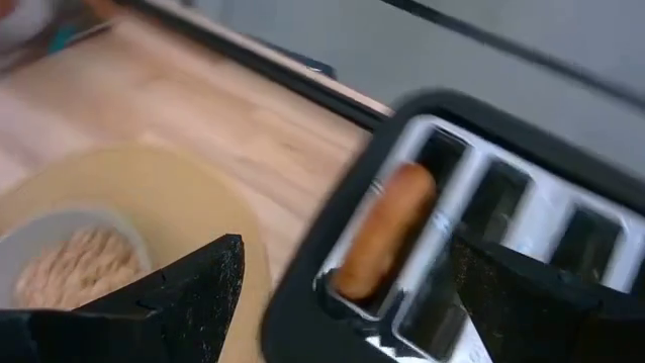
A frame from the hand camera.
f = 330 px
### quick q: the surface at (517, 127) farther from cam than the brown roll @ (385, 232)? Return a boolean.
true

